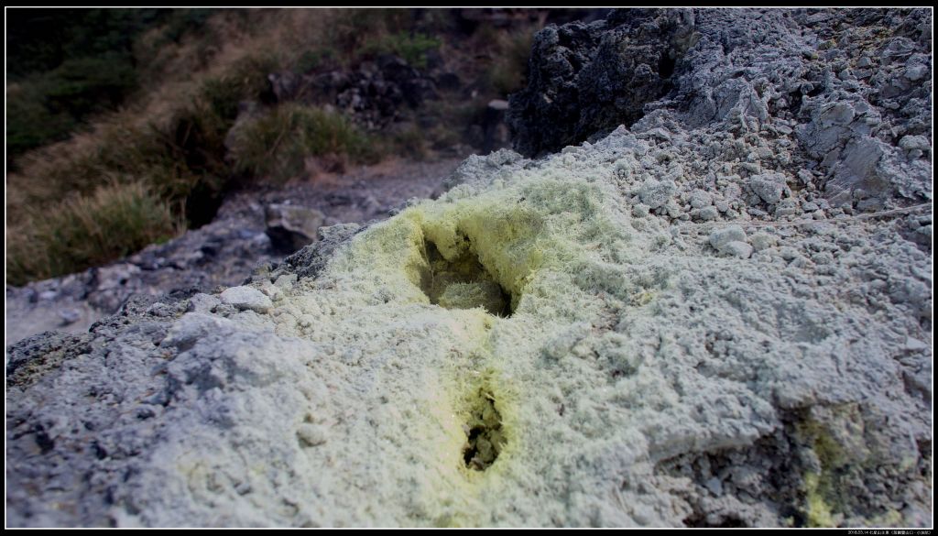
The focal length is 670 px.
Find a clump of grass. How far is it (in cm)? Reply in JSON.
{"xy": [87, 231], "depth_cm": 247.0}
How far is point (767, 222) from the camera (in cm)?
79.3
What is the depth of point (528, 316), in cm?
77.1
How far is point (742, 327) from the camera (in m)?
0.697
